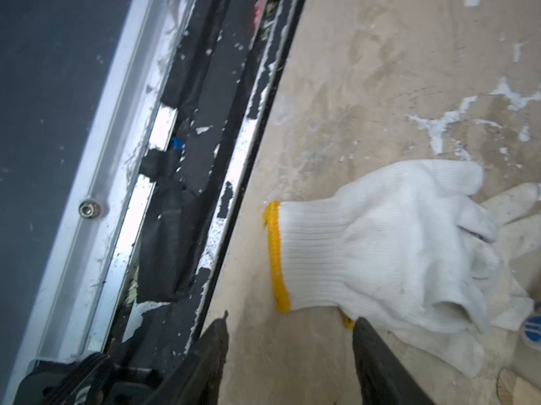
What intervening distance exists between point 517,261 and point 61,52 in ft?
1.218

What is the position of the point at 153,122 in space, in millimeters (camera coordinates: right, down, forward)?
(-71, -46, 145)

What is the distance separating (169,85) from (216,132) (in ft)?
0.120

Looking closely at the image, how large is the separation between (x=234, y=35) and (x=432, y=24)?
6.10 inches

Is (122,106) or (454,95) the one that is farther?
(454,95)

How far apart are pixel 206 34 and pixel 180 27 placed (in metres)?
0.015

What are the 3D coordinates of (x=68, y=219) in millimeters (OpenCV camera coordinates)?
(-115, 9, 140)

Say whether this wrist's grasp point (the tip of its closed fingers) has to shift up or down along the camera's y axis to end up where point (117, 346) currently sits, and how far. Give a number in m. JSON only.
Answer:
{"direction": "down", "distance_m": 0.034}

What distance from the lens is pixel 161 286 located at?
0.148 meters

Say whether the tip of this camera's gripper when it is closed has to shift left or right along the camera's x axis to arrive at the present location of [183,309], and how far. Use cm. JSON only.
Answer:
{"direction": "left", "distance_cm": 6.5}

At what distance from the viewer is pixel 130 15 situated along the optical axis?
139 mm

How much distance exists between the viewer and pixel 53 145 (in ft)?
0.449

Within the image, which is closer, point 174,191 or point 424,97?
point 174,191

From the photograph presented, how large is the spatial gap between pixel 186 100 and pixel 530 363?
0.371m

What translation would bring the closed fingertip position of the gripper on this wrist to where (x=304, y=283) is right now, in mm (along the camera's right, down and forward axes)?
(15, 0, 56)

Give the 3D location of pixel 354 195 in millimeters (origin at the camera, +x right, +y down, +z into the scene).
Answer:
(59, -4, 154)

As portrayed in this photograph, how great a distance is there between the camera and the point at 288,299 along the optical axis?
0.492 ft

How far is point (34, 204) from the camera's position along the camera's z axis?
0.137m

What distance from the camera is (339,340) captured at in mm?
171

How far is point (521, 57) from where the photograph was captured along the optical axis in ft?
0.595

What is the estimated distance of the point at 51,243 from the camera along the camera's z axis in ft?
0.458

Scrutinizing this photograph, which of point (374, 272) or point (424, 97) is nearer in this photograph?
point (374, 272)

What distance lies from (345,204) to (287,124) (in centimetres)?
6.6

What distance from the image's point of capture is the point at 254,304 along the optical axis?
16.1cm

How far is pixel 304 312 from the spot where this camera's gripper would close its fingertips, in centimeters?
7.8
